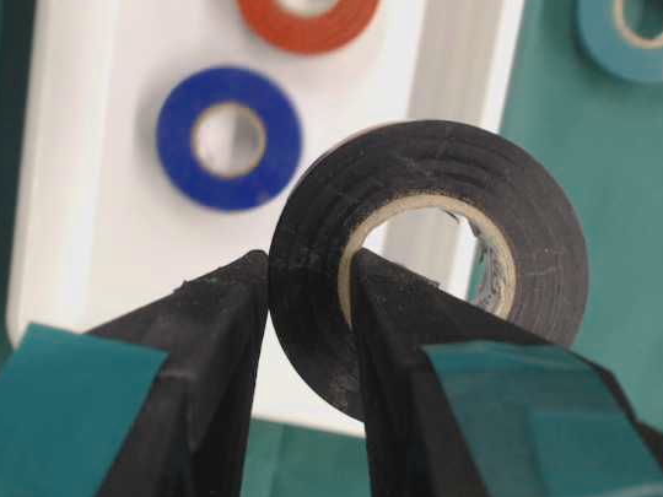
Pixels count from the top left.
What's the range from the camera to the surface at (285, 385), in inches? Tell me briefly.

The surface at (285, 385) sits 16.1 in from the camera.

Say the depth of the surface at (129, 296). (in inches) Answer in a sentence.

In this image, the depth of the surface at (129, 296) is roughly 16.7 in.

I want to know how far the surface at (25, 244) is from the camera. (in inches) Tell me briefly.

The depth of the surface at (25, 244) is 14.9 in.

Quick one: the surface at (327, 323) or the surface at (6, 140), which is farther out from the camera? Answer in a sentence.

Between the surface at (6, 140) and the surface at (327, 323), the greater distance from the camera belongs to the surface at (6, 140).

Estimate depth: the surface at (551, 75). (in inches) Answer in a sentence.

Relative to the camera, the surface at (551, 75) sits at a depth of 15.9 in.

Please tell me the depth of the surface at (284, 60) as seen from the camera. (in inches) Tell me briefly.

The surface at (284, 60) sits 15.8 in from the camera.

